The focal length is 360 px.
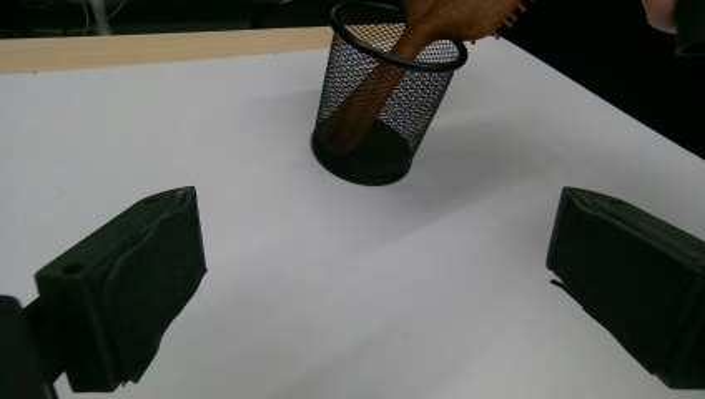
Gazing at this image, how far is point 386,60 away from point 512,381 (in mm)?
184

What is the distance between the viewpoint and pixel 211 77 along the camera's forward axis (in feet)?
1.04

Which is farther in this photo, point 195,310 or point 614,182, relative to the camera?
point 614,182

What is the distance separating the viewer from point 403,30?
23.8cm

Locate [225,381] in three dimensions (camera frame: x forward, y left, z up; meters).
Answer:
(0.156, 0.055, -0.080)

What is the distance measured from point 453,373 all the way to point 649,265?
0.14 meters

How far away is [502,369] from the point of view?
0.625ft

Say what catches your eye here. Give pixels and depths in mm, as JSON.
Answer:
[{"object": "brush handle", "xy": [366, 92], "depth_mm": 217}, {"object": "cup", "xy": [378, 125], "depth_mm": 232}]

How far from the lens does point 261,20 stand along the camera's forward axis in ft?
3.04

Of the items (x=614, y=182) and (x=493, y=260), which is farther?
(x=614, y=182)

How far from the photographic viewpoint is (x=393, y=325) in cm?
19.4

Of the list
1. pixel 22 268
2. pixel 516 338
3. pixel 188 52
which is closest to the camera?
pixel 22 268

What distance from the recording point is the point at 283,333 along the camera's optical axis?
177 mm

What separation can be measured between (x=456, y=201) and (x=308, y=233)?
0.397 feet

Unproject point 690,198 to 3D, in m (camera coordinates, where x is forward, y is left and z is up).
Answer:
(0.363, -0.346, 0.000)

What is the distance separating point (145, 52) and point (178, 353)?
1.024ft

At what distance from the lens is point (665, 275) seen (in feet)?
0.20

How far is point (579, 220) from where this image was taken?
77mm
